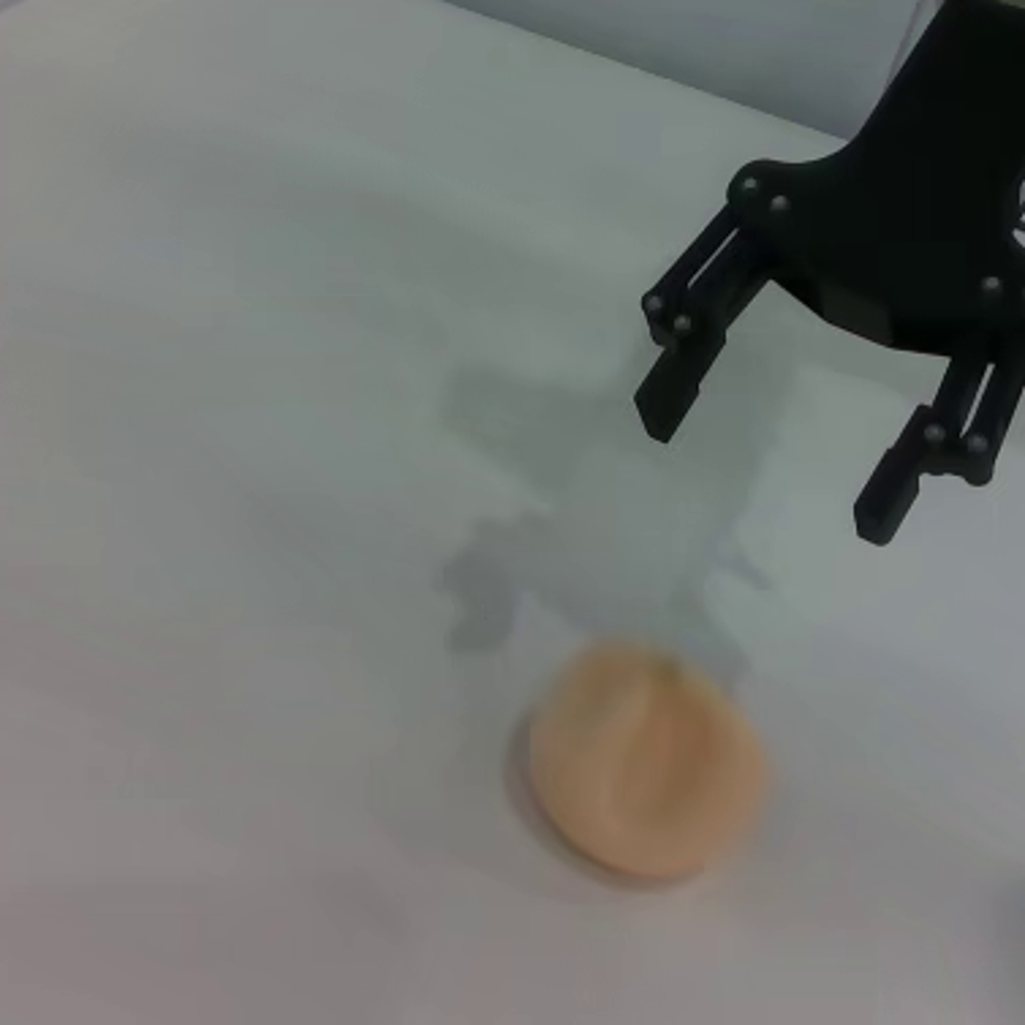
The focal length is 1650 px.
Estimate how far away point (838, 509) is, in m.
0.603
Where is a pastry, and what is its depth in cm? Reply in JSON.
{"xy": [643, 759], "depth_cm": 45.5}
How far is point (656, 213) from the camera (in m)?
0.781
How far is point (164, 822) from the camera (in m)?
0.405
